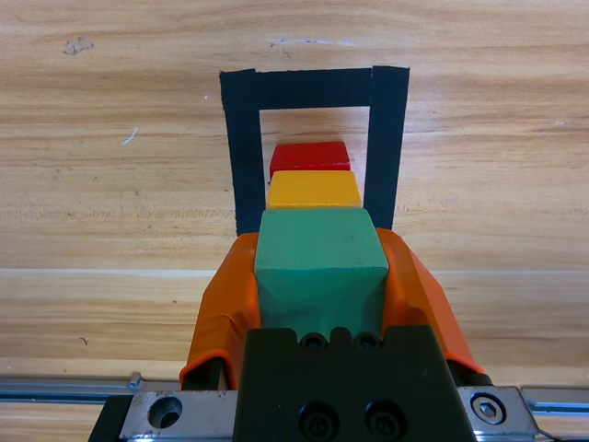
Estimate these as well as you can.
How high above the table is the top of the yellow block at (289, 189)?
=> 0.079m
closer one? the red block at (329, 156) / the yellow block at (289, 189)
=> The yellow block
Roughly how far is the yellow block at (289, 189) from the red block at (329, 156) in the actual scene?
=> 0.045m
